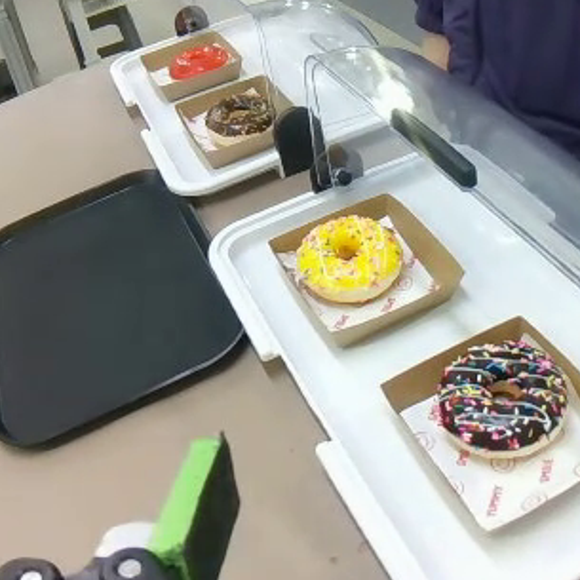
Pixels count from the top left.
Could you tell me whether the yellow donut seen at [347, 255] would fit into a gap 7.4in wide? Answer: Yes.
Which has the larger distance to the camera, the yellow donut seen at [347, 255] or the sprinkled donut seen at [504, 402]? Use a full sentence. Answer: Of the yellow donut seen at [347, 255] and the sprinkled donut seen at [504, 402], the one farther from the camera is the yellow donut.
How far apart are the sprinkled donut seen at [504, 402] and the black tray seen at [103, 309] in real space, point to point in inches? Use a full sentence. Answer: The sprinkled donut seen at [504, 402] and the black tray seen at [103, 309] sit about 15.5in from each other.
